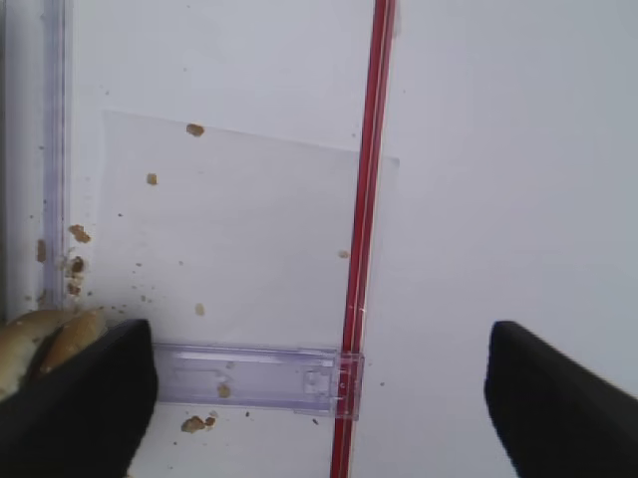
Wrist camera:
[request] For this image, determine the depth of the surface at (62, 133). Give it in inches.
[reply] About 10 inches.
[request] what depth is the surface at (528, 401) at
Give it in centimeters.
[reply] 10 centimeters or so.
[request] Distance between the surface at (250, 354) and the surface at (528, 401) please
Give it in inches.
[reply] Looks like 8 inches.
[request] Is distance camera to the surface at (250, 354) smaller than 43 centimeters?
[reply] yep
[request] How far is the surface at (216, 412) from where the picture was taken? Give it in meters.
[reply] Close to 0.28 meters.
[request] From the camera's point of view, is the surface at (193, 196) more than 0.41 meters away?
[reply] nope
